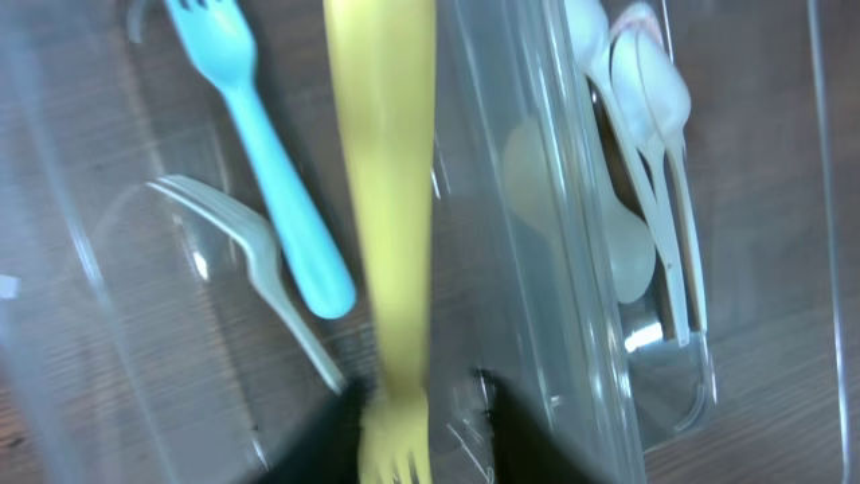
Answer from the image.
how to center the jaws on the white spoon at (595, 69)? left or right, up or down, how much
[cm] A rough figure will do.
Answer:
right 8 / up 5
